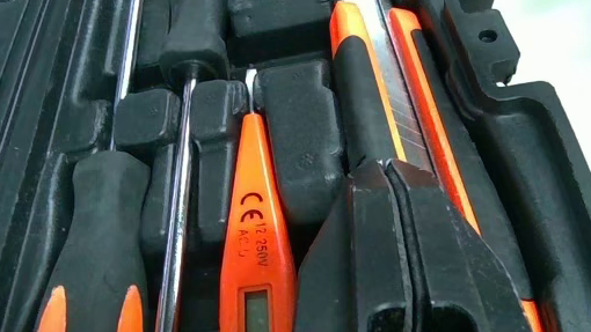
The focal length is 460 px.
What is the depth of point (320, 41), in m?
0.153
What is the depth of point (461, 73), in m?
0.124
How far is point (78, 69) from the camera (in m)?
0.144
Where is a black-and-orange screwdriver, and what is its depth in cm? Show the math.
Position in the image: (377, 36)
Edges: (344, 126), (433, 99)
Size in the image = sqrt((433 - 344)**2 + (126 - 99)**2) = 93 px
Physical size ~ 2.6 cm
Distance = focal length * physical size / size in the image = 460 * 2.6 / 93 = 12.9 cm
